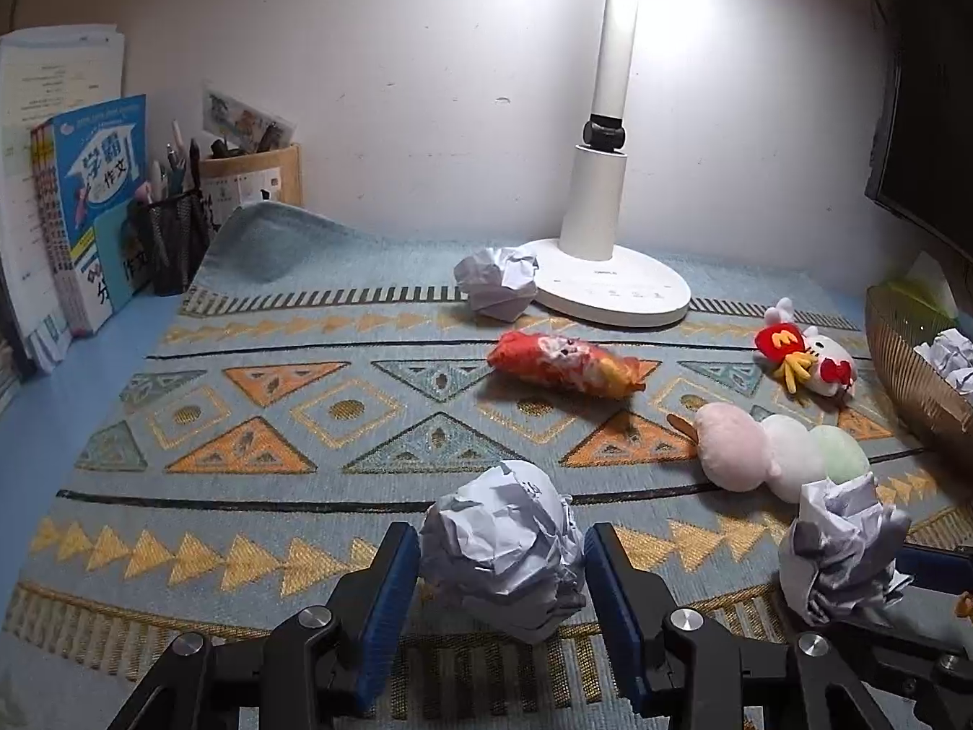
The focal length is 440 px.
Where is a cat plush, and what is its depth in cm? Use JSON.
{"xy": [813, 357], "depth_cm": 25.0}
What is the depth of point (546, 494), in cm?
11.5
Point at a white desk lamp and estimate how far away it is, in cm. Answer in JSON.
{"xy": [611, 284], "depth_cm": 32.9}
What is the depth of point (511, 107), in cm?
33.6
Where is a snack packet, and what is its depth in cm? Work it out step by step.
Position in the image: (567, 364)
Edges: (492, 349), (644, 379)
Size in the image = √((644 - 492)² + (379 - 349)²) = 155 px
Physical size ≈ 8.0 cm
Distance = focal length · physical size / size in the image = 440 · 8.0 / 155 = 22.7 cm
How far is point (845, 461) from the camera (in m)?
0.18
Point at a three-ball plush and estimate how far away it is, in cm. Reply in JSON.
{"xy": [777, 450], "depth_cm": 18.4}
